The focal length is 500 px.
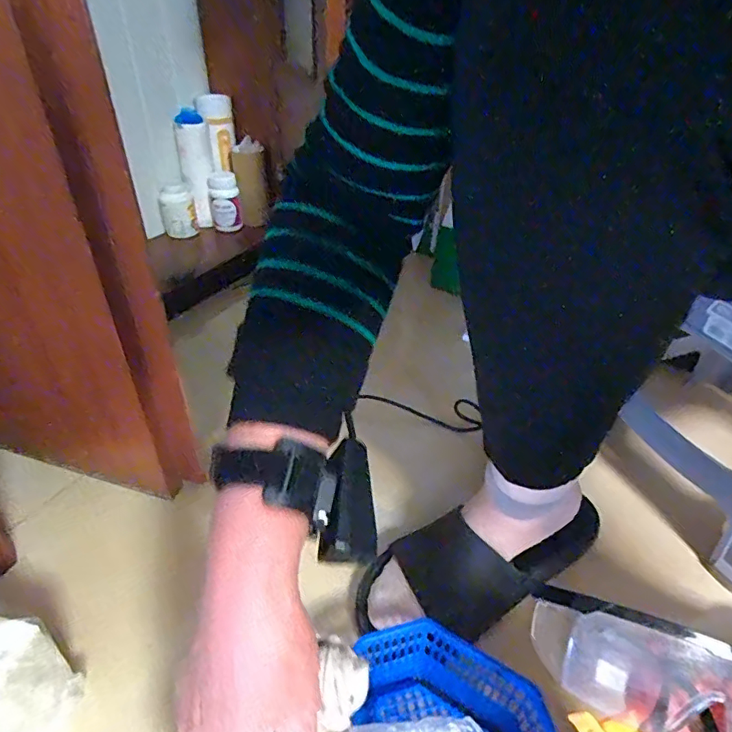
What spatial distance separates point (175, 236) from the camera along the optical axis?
1.07 metres

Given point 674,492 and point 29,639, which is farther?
point 674,492

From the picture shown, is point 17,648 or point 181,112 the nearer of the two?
point 17,648

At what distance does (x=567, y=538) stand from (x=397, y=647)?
19.7 centimetres

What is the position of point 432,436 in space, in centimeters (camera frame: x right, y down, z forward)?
(9.0, 9.6, 68.1)

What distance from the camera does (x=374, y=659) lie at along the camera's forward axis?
1.313ft

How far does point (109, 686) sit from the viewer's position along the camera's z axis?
41.3cm

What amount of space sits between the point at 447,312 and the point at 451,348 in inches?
2.16

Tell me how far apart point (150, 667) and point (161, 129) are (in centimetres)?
100.0

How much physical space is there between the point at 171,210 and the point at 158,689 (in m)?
0.90

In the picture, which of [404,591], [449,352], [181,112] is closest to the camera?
[404,591]

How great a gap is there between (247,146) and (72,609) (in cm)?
93.8

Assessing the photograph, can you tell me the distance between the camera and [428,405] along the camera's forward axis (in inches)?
29.58

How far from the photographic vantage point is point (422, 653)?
41.1cm

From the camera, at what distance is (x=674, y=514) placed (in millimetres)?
559

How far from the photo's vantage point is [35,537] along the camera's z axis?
1.610 ft

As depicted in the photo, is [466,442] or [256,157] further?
[256,157]

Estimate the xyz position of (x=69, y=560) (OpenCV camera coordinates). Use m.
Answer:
(-0.286, 0.188, 0.482)

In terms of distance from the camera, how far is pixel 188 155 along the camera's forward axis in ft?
3.40

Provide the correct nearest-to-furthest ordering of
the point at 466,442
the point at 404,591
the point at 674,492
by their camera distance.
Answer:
1. the point at 404,591
2. the point at 674,492
3. the point at 466,442

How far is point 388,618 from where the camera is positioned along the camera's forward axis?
0.44m

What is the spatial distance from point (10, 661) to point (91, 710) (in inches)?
3.51

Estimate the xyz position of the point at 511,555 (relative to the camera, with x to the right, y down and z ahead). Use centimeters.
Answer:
(13.3, 17.4, 45.8)
